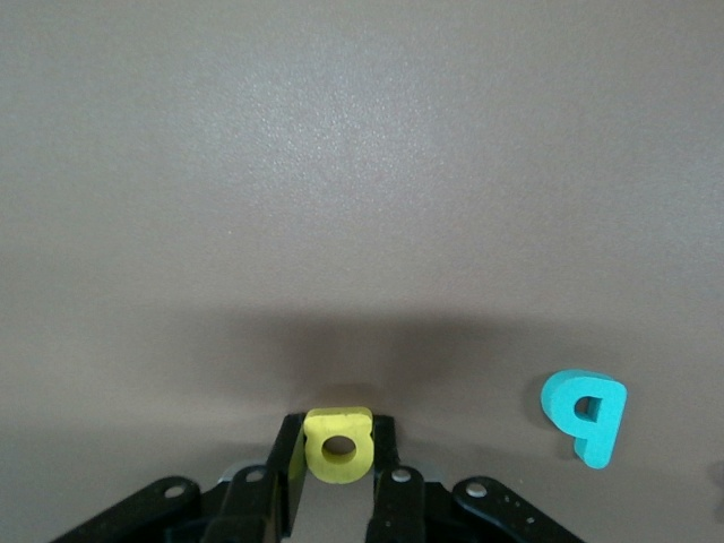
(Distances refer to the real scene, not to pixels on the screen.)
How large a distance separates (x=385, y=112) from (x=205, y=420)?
0.124 m

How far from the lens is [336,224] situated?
150 mm

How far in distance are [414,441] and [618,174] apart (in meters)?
0.116

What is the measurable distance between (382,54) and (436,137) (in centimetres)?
3.3

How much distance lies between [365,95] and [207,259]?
7.8cm

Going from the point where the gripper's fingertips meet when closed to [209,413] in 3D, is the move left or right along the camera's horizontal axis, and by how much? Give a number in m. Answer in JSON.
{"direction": "left", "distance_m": 0.045}

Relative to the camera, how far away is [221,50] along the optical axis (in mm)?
146

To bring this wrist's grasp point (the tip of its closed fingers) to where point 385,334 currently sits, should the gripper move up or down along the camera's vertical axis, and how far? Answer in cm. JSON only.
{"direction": "up", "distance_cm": 4.2}

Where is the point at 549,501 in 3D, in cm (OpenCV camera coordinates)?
(6.7, 8.2, 15.8)

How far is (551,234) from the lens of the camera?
0.150m

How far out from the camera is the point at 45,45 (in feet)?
0.480

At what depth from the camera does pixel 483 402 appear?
0.155m

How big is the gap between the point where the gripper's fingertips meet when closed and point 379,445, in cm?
3.1

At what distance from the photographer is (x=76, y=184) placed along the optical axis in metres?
0.149

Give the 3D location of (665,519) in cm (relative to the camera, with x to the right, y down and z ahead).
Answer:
(10.9, 8.8, 15.8)

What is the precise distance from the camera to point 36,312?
15.3cm

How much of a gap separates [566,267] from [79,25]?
184mm

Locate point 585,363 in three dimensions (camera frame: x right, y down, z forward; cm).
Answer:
(7.7, 3.1, 15.4)

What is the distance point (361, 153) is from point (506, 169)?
0.162 feet

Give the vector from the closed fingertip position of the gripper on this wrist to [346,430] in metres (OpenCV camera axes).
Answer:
(0.004, -0.010, -0.017)

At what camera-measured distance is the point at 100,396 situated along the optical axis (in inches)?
6.10

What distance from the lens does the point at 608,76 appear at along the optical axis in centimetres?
14.6
